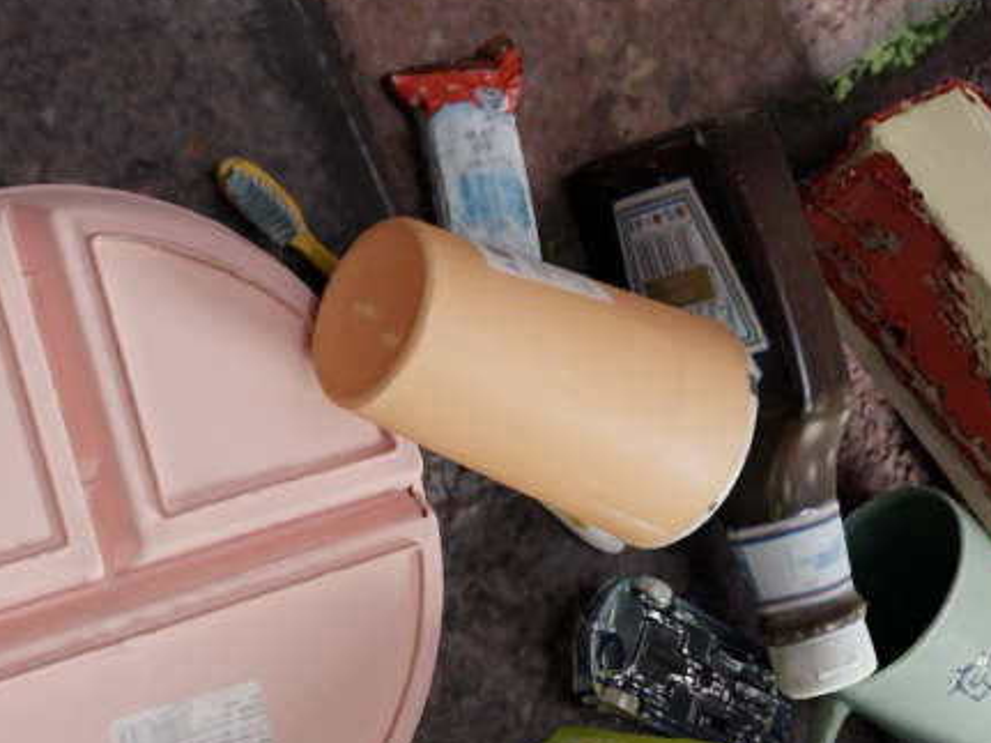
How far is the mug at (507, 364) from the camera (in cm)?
64.7
